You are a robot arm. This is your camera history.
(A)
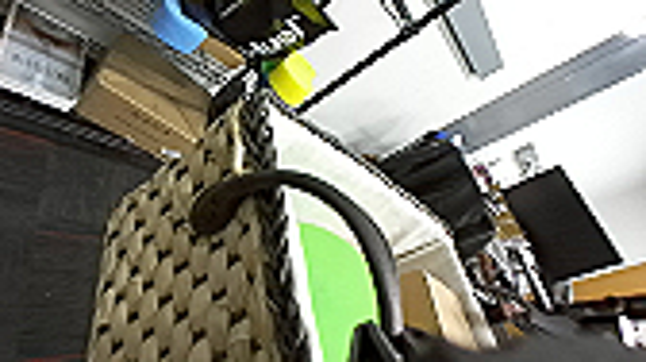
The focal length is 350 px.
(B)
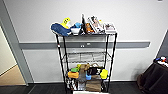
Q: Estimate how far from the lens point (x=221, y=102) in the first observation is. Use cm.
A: 121
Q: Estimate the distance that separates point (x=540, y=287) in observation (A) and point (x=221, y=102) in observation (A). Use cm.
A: 245
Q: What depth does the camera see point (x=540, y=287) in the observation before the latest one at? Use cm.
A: 241
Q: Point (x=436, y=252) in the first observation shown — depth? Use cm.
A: 50
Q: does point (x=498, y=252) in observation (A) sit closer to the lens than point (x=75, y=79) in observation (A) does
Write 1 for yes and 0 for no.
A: 0
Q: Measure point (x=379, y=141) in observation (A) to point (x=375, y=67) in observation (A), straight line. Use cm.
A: 61
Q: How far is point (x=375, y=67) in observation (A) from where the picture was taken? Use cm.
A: 152
